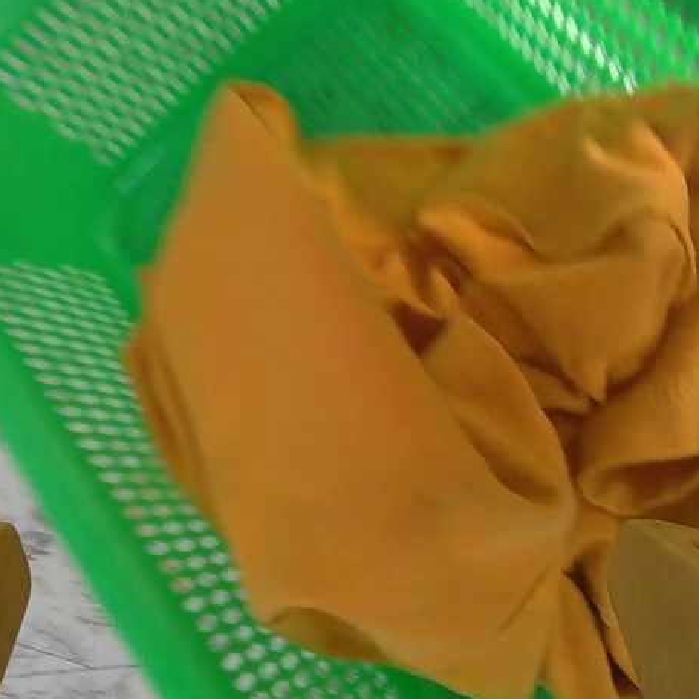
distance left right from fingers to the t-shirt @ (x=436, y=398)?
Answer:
Right by 1.2 inches
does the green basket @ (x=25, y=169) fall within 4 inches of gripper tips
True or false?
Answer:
False
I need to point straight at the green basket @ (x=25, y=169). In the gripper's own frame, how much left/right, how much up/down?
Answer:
Left by 4.9 inches / up by 0.9 inches
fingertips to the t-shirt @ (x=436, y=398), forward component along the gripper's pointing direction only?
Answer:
2.3 inches
